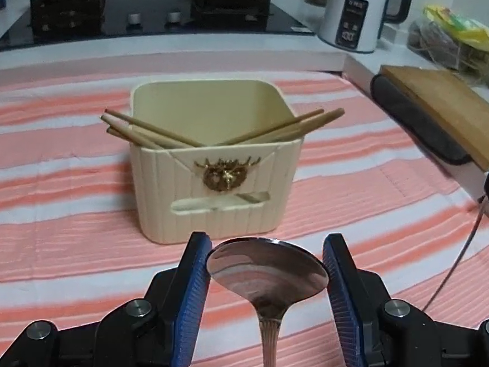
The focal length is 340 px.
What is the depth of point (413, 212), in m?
0.431
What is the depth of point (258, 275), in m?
0.104
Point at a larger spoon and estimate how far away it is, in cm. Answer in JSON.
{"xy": [269, 273], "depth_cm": 10.4}
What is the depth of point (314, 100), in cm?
64.1
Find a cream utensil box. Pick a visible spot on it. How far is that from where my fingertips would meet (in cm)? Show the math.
Where the fingertips would meet: at (264, 244), depth ≈ 13.1 cm
Cream utensil box: at (213, 189), depth ≈ 31.1 cm
Ahead = object depth - fingertip depth = 31.1 - 13.1 = 18.0 cm
Right of the fingertips ≈ -4.6 cm
Down from the fingertips ≈ -0.2 cm
Distance = √(ahead² + right² + down²) = √(18.0² + (-4.6)² + (-0.2)²) = 18.6 cm
